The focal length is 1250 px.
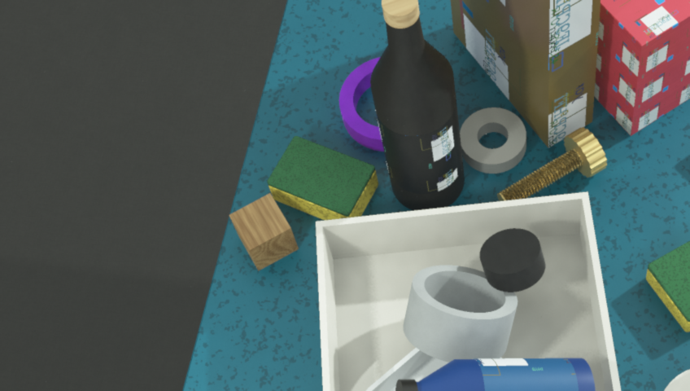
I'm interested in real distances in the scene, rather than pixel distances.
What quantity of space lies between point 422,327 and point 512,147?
248mm

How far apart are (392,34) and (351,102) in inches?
10.83

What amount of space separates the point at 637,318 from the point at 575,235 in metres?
0.10

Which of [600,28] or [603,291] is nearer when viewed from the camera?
[603,291]

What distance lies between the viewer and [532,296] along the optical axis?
3.991ft

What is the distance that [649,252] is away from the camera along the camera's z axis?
122.5 cm

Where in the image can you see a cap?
[513,260]

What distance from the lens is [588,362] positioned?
3.860ft

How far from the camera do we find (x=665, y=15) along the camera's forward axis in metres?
1.16

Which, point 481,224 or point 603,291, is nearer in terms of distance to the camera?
point 603,291

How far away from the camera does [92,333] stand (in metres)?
1.97

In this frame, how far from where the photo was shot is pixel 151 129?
2146 millimetres

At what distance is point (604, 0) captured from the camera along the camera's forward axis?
46.54 inches

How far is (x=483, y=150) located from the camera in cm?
128.4

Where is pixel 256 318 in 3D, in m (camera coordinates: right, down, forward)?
(-0.088, 0.122, 1.248)

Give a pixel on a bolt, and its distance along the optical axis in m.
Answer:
(574, 157), 1.250 m

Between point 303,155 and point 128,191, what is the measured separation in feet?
2.84

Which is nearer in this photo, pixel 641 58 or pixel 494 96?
pixel 641 58

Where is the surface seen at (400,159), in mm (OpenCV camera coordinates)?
(53, -35, 1196)
